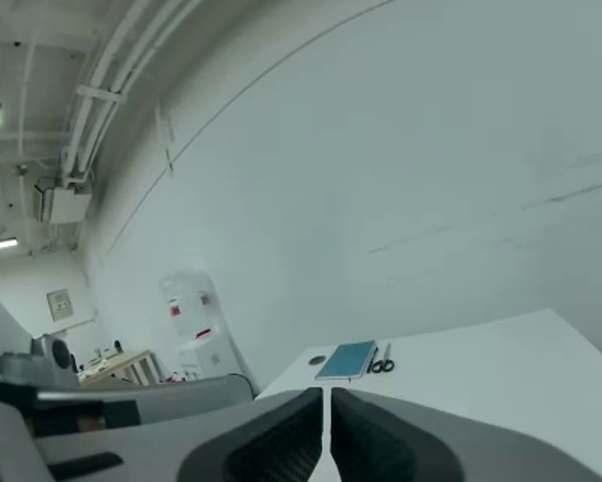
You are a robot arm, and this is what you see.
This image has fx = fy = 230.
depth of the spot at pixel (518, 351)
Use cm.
35.4cm

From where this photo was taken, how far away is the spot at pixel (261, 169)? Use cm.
120.3cm

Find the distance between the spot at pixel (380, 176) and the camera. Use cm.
88.9cm

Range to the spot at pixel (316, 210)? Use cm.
105.5cm

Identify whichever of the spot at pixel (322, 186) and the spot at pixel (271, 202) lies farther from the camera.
the spot at pixel (271, 202)

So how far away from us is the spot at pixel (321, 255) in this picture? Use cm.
106.3cm

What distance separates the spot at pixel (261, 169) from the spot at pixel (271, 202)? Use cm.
19.1cm

